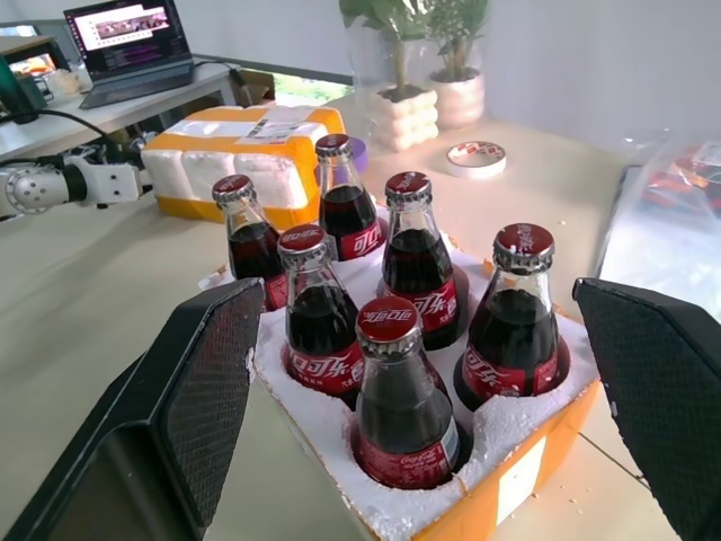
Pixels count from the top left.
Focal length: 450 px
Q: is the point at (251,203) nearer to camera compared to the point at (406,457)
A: No.
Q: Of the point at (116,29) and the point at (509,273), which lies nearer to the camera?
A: point at (509,273)
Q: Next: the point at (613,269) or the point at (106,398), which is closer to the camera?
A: point at (106,398)
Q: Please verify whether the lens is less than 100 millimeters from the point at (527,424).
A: No.
